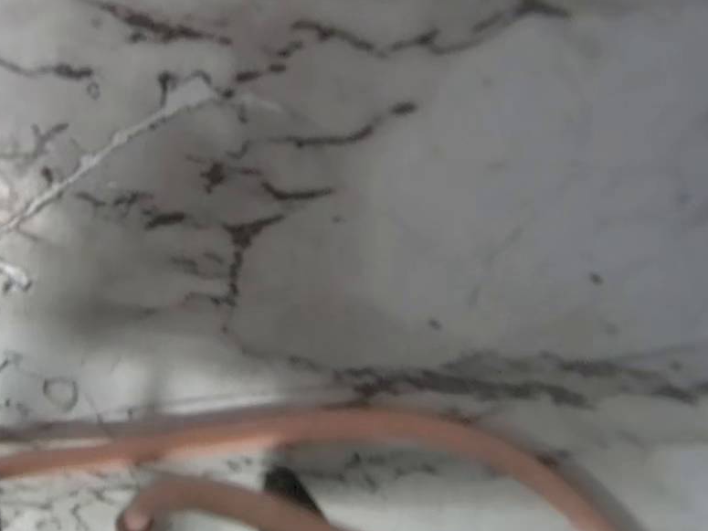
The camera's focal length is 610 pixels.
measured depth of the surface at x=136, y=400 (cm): 9.5
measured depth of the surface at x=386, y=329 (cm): 9.5
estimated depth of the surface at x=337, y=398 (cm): 10.0
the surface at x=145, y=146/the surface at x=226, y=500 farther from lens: surface at x=226, y=500
